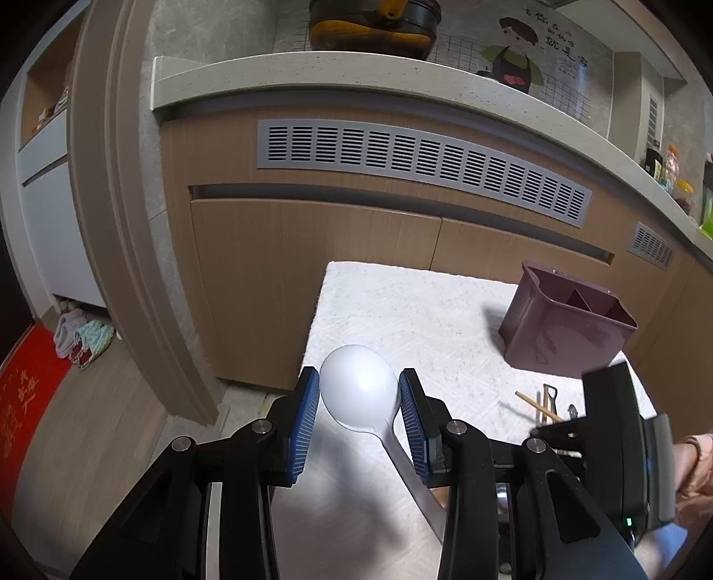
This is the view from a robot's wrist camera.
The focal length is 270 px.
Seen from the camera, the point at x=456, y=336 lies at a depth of 13 inches.
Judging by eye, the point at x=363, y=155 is 14 inches from the camera.
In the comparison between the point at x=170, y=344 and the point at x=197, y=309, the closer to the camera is the point at x=170, y=344.
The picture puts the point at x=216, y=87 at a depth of 11 inches.
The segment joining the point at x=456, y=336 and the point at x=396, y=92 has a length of 13 inches.
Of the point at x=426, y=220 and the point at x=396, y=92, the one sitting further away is the point at x=426, y=220.
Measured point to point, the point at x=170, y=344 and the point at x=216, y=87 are 19 inches apart.
